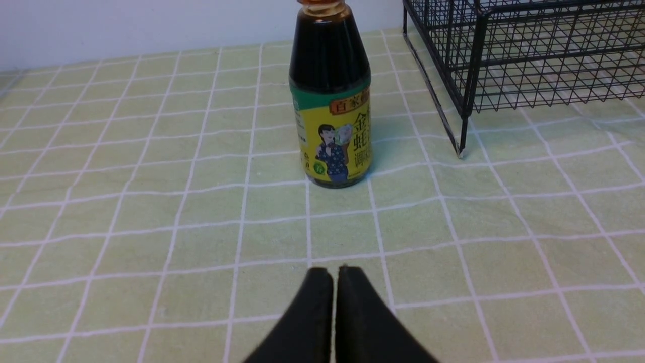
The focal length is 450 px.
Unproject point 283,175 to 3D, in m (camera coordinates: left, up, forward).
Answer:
(0.033, 0.010, 0.364)

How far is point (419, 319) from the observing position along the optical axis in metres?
0.260

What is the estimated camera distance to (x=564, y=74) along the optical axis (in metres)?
0.437

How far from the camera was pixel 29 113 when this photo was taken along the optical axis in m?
0.468

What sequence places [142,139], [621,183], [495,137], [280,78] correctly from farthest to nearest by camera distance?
[280,78] → [142,139] → [495,137] → [621,183]

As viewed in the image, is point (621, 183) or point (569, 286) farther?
point (621, 183)

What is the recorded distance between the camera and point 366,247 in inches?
11.87

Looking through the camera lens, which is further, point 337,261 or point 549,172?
point 549,172

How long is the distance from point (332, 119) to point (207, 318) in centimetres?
14.8

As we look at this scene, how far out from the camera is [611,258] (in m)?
0.281

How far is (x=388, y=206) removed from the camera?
0.328 metres

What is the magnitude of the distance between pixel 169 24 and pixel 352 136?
0.330 m

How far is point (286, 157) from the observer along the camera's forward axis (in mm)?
381

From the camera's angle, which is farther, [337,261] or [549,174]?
[549,174]

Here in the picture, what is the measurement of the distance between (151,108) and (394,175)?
262mm

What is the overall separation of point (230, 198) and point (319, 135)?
88 mm

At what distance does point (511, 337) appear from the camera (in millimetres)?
248

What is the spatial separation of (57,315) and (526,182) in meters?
0.328

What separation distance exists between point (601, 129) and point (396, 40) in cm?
24.3

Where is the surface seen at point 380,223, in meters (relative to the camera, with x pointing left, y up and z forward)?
(-0.039, -0.025, 0.316)

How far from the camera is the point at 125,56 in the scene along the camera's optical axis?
55.0 centimetres

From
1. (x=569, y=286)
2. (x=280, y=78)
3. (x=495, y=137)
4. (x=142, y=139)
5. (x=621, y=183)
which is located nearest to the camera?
(x=569, y=286)

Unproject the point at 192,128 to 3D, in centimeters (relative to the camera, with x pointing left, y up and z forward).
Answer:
(12.3, 5.5, 42.5)
